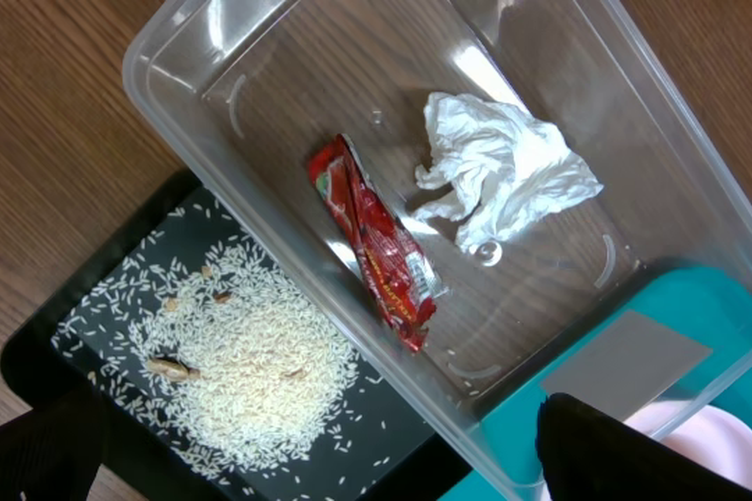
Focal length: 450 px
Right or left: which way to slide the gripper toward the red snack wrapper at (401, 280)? right
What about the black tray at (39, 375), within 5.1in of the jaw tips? No.
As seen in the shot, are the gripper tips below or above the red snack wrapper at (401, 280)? Below.
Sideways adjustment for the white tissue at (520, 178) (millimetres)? 111 to the right
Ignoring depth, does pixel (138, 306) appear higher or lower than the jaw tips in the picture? Higher.
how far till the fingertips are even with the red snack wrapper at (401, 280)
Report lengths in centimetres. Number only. 17.6
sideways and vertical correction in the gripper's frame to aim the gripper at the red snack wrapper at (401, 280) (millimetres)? 48 to the right, 69 down
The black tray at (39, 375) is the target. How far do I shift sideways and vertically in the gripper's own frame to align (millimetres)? 187 to the left, 130 down
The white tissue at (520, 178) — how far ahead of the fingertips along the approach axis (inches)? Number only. 7.1
